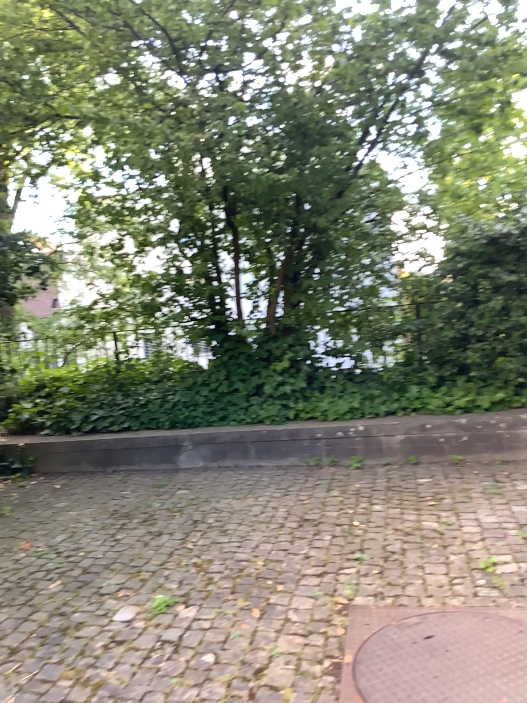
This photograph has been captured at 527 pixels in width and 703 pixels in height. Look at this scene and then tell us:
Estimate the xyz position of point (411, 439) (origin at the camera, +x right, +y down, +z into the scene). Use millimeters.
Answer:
(1221, 780, 4734)

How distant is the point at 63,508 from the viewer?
13.7 feet

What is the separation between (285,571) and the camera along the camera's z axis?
9.78ft

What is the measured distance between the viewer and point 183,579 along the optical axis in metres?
2.95

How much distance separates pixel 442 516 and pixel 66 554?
2.23 meters

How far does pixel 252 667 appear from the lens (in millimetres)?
2184

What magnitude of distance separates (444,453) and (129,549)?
2.53 m

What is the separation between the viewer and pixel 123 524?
12.4 ft

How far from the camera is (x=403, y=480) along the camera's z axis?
167 inches

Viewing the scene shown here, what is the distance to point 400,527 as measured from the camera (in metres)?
3.42

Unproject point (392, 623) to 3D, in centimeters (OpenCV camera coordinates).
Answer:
(54, 117, 242)

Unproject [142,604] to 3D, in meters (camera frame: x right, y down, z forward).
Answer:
(-0.56, 1.22, 2.71)

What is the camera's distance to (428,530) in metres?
3.34

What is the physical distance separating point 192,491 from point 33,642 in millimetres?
1991

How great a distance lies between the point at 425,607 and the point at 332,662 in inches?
22.4

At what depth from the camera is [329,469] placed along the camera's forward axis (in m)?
4.70
